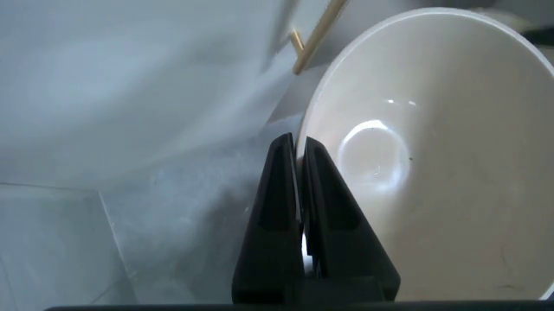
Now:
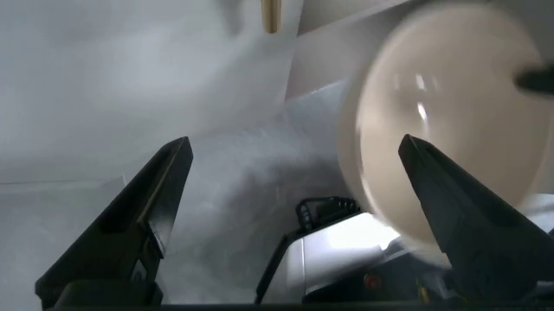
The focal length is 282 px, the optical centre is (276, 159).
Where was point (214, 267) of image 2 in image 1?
[188, 280]
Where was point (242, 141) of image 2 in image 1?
[219, 161]
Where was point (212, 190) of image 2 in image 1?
[190, 206]
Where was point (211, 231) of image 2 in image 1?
[187, 245]
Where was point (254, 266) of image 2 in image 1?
[227, 278]
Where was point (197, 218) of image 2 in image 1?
[174, 233]
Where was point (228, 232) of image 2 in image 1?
[204, 246]
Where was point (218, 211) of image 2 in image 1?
[195, 225]
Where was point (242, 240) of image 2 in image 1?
[216, 253]
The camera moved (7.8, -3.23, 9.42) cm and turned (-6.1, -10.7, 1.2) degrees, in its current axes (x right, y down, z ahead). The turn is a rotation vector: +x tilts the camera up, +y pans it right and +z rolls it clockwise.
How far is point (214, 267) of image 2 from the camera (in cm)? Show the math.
Same point in image 1: (188, 280)
Lens distortion: small
Without the rotation = (188, 280) rotated by (6.1, 10.7, -1.2) degrees = (247, 243)
Disparity in x = 247 - 214 = 33 px
Pixels from centre = 247 - 276 = -29 px
Depth = (focal length * move right - pixels from centre * move ahead) / disparity = (282 * 7.8 - (-29) * 9.42) / 33 = (2199.6 - (-273.18)) / 33 = 2472.78 / 33 = 74.9 cm
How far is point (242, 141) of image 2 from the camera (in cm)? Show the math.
Same point in image 1: (219, 161)
Lens distortion: small
Without the rotation = (219, 161) rotated by (6.1, 10.7, -1.2) degrees = (272, 132)
Disparity in x = 272 - 242 = 30 px
Pixels from centre = 272 - 276 = -4 px
Depth = (focal length * move right - pixels from centre * move ahead) / disparity = (282 * 7.8 - (-4) * 9.42) / 30 = (2199.6 - (-37.68)) / 30 = 2237.28 / 30 = 74.6 cm
